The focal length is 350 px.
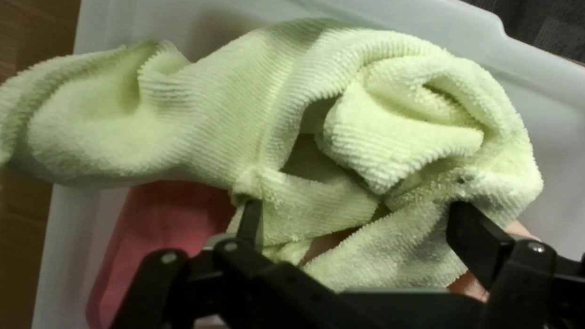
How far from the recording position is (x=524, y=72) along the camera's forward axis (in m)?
0.165

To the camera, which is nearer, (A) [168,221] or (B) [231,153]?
(B) [231,153]

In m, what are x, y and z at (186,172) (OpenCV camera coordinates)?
(-0.046, 0.004, 0.149)

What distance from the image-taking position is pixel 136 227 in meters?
0.213

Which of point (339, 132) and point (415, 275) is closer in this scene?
point (339, 132)

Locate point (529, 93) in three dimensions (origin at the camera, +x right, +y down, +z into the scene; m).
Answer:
(0.116, -0.035, 0.170)

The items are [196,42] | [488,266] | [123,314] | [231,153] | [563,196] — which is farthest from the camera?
[196,42]

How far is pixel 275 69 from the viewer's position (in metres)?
0.155

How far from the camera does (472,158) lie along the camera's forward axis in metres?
0.149

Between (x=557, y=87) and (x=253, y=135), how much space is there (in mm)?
148

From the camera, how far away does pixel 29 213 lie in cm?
29.0

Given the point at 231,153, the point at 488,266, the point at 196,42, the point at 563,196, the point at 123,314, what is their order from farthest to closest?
the point at 196,42, the point at 563,196, the point at 231,153, the point at 488,266, the point at 123,314

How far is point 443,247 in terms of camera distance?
0.163 m

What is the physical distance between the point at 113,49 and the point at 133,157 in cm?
5.2

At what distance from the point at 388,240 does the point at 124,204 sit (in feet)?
0.520

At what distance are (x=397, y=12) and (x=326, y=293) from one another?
132 millimetres

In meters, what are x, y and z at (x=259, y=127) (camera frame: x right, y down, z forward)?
(-0.015, -0.017, 0.156)

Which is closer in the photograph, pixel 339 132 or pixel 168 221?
pixel 339 132

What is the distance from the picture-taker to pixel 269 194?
15.5cm

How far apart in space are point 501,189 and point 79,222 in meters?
0.208

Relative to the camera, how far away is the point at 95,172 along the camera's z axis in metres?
0.140

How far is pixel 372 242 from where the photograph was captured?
16.1 centimetres

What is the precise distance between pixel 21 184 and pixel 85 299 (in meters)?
0.129
